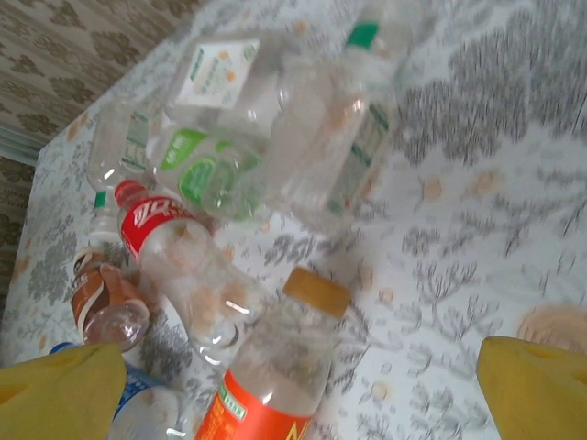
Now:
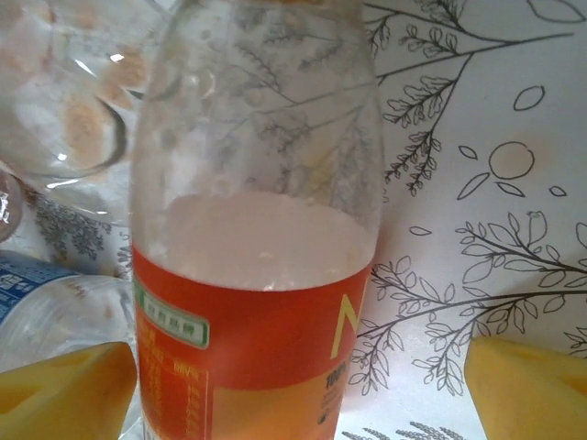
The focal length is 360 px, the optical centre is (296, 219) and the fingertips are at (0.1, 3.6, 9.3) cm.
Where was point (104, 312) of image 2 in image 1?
[164, 414]
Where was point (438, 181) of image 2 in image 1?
[353, 391]
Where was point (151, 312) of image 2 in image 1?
[227, 401]
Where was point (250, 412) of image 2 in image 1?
out of view
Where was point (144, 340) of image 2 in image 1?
[216, 413]
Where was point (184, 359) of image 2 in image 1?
[231, 424]
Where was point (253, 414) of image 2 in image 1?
out of view
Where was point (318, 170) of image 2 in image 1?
[304, 371]
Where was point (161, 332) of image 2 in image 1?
[227, 410]
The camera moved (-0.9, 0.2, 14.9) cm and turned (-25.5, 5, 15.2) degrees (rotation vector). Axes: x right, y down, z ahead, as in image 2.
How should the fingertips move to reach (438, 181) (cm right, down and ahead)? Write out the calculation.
In image 1: (353, 391)
Lens distortion: small
Without the rotation = (353, 391) rotated by (25.5, -5, -15.2) degrees = (336, 206)
Shift in x = 336 − 438 = -102 px
Pixels from centre = 336 − 296 = 40 px
Depth = (focal length × move right − pixels from centre × move ahead) ÷ shift = (360 × (-0.9) − 40 × 14.9) ÷ (-102) = (-324 − 596) ÷ (-102) = -920 ÷ (-102) = 9.0 cm
Right of the camera = (x − centre x) × depth ÷ focal length = (438 − 296) × 9.0 ÷ 360 = 3.5 cm
Down from the camera = (y − centre y) × depth ÷ focal length = (181 − 219) × 9.0 ÷ 360 = -0.9 cm
From the fingertips = (right, down, depth) − fingertips = (3.5, -0.9, 9.0) − (0.1, 3.6, 9.3) = (3.4, -4.5, -0.3) cm
Between the fingers? no
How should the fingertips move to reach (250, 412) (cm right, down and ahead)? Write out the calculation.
In image 1: out of view, so can't triangulate
Depth ≈ 7.8 cm
Right of the camera = (x − centre x) × depth ÷ focal length = (250 − 296) × 7.8 ÷ 360 = -1.0 cm
Down from the camera = (y − centre y) × depth ÷ focal length = (412 − 219) × 7.8 ÷ 360 = 4.2 cm
From the fingertips = (right, down, depth) − fingertips = (-1.0, 4.2, 7.8) − (0.1, 3.6, 9.3) = (-1.1, 0.6, -1.5) cm
Between the fingers? yes
